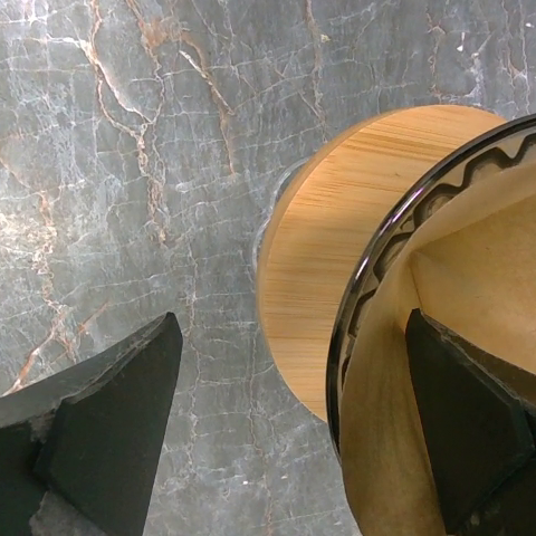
distance from fingertips to the brown paper coffee filter at (508,265)? Tell me briefly.
The distance from the fingertips to the brown paper coffee filter at (508,265) is 2.5in.

